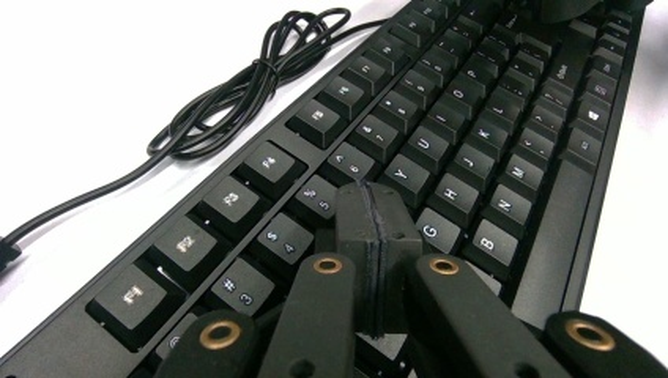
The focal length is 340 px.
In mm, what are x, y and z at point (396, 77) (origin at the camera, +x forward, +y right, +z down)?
(157, 30, -51)

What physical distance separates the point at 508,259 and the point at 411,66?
0.097 m

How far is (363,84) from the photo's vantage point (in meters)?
0.150

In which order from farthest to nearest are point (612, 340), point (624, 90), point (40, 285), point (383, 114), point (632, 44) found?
point (632, 44), point (624, 90), point (383, 114), point (40, 285), point (612, 340)

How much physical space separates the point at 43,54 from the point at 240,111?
10.4 centimetres

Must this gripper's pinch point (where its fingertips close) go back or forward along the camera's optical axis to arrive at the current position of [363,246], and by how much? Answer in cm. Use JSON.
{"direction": "back", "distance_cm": 3.8}

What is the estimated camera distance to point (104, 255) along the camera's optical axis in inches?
4.57

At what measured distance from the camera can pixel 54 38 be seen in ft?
0.554

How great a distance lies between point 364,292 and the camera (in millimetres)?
77

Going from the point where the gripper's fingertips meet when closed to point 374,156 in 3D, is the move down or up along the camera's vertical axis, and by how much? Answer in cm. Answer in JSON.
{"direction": "up", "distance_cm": 1.9}

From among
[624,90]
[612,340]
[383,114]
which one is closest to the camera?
[612,340]

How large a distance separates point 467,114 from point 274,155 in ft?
0.285

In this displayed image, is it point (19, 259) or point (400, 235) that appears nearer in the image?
point (400, 235)

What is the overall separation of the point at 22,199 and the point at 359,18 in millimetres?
193

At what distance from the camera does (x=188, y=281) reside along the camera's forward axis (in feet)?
0.317

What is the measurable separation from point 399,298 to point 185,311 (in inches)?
2.30

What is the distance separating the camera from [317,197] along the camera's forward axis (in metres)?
0.115

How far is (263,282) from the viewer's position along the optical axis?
0.098 m

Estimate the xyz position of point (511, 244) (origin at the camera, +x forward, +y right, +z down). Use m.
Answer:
(0.117, 0.062, 0.020)

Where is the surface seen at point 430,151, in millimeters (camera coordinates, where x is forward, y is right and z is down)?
(133, 39, -14)

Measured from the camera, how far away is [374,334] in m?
0.078

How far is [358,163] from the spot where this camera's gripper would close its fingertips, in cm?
2.0

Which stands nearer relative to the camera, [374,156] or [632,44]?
[374,156]

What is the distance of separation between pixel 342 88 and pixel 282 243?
2.87 inches

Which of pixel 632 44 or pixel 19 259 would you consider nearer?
pixel 19 259

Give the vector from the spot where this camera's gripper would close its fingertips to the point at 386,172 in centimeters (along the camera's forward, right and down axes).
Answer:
(1.2, 0.9, -1.2)

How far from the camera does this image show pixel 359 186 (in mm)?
99
